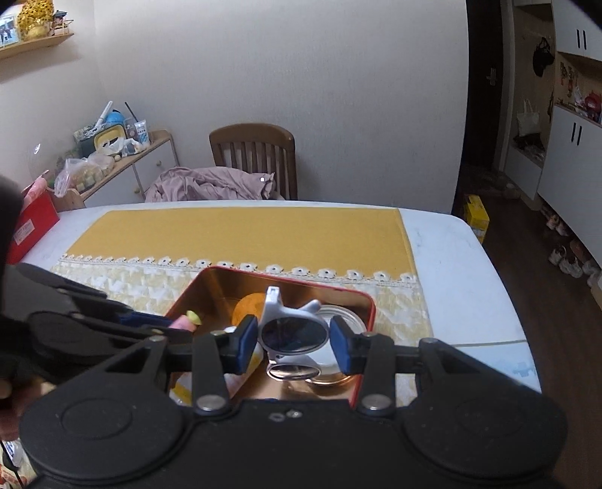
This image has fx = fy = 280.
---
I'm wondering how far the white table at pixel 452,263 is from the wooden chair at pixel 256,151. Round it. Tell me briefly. The distance is about 95 centimeters.
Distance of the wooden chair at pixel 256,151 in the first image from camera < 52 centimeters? No.
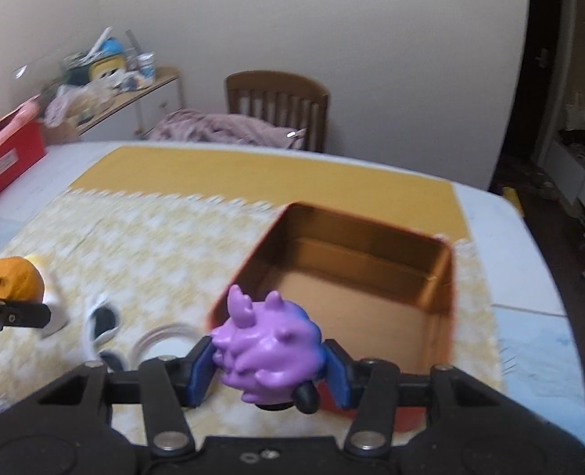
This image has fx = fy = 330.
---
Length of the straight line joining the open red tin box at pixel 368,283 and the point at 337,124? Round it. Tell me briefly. Roughly 100 centimeters in a straight line.
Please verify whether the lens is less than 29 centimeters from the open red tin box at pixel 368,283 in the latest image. No.
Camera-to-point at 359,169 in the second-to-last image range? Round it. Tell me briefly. The depth is 114 centimeters.
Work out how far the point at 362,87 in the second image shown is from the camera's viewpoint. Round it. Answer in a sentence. The camera is 112 centimeters from the point at 362,87 in the second image shown.
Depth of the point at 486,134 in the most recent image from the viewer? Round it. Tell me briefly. The depth is 110 centimeters.
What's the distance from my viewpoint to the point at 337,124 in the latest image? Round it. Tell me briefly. Looks like 123 centimeters.
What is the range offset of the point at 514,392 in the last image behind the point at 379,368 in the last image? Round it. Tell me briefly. Around 16 centimeters, I think.
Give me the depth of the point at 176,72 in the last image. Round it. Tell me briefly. Approximately 116 centimeters.
